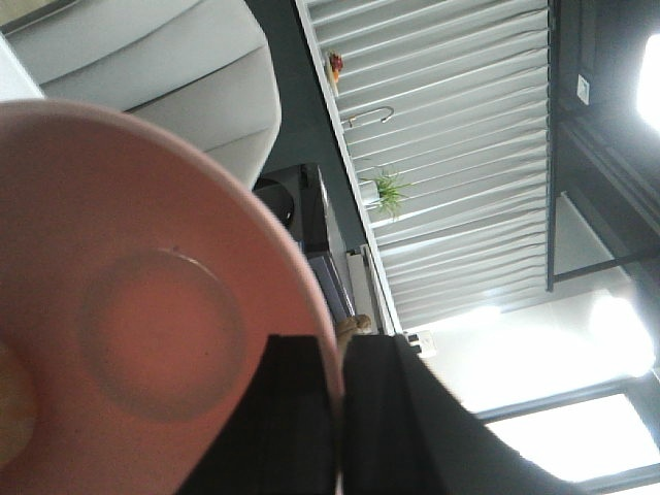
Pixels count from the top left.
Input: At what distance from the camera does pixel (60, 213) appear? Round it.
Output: Depth: 15cm.
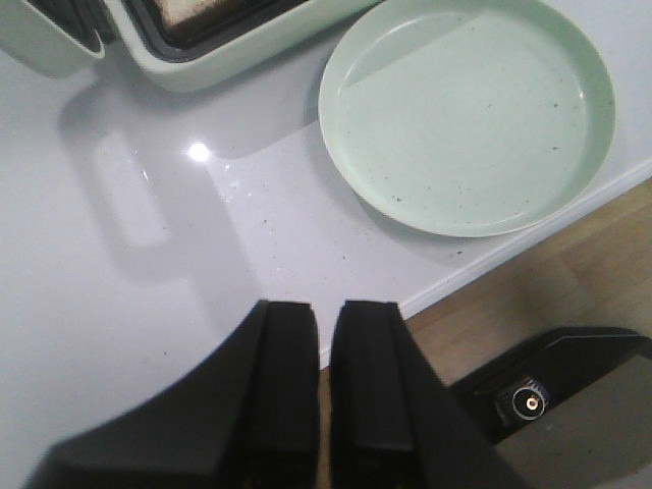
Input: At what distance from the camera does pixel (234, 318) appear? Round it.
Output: Depth: 32cm.
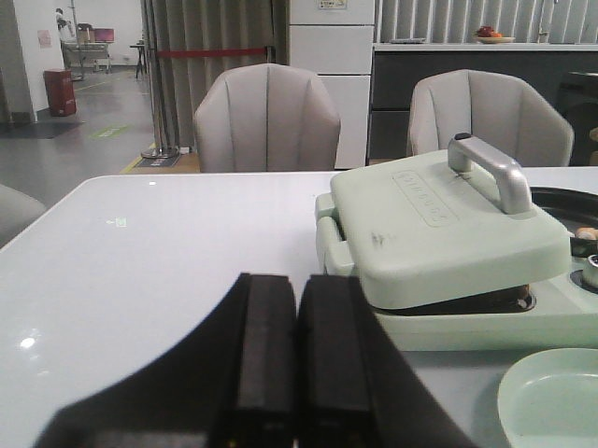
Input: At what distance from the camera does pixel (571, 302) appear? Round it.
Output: Depth: 38cm.
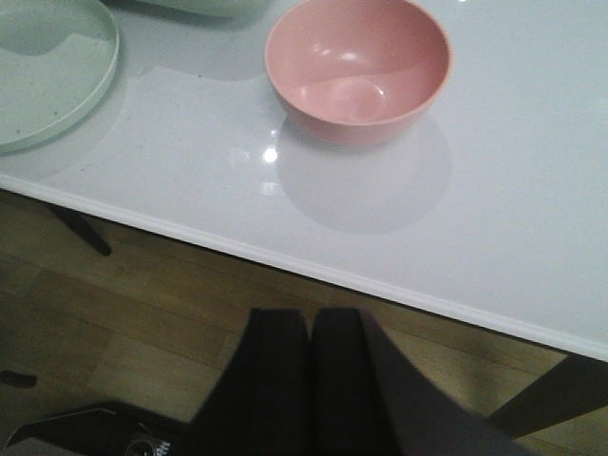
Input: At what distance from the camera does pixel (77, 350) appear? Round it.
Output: Depth: 106cm.
